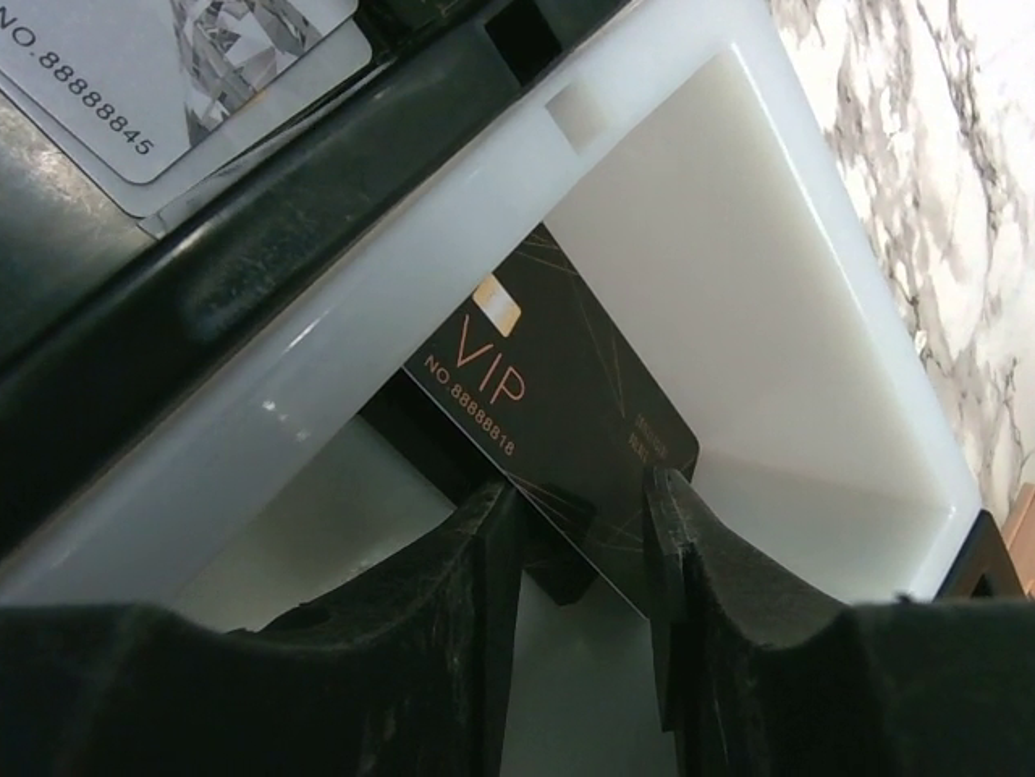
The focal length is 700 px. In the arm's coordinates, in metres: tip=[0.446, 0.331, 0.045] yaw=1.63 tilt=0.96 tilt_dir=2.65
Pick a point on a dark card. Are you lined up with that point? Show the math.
Dark card: at (529, 371)
Spot straight below the gripper: (566, 473)
Offset right in the picture ≈ -0.009 m
Offset up in the picture ≈ 0.023 m
Picture right, in the arm's axes = (cos(yaw), sin(yaw)) = (cos(1.63), sin(1.63)) = (-0.059, 0.998)
Picture up, in the arm's axes = (-sin(yaw), cos(yaw)) = (-0.998, -0.059)
Move = offset right × picture right + offset up × picture up = -0.009 × (-0.059, 0.998) + 0.023 × (-0.998, -0.059) = (-0.022, -0.010) m
Target = tip + move = (0.446, 0.331) + (-0.022, -0.010) = (0.424, 0.321) m
Distance to move = √((-0.022)² + (-0.010)²) = 0.024 m
Lined up (within 0.02 m)? 0.024 ≥ 0.02, so no
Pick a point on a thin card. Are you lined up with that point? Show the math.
Thin card: at (139, 68)
Spot straight below the gripper: (566, 473)
Offset right in the picture ≈ -0.073 m
Offset up in the picture ≈ 0.075 m
Picture right, in the arm's axes = (cos(yaw), sin(yaw)) = (cos(1.63), sin(1.63)) = (-0.059, 0.998)
Picture up, in the arm's axes = (-sin(yaw), cos(yaw)) = (-0.998, -0.059)
Move = offset right × picture right + offset up × picture up = -0.073 × (-0.059, 0.998) + 0.075 × (-0.998, -0.059) = (-0.071, -0.077) m
Target = tip + move = (0.446, 0.331) + (-0.071, -0.077) = (0.375, 0.254) m
Distance to move = √((-0.071)² + (-0.077)²) = 0.105 m
Lined up (within 0.02 m)? 0.105 ≥ 0.02, so no
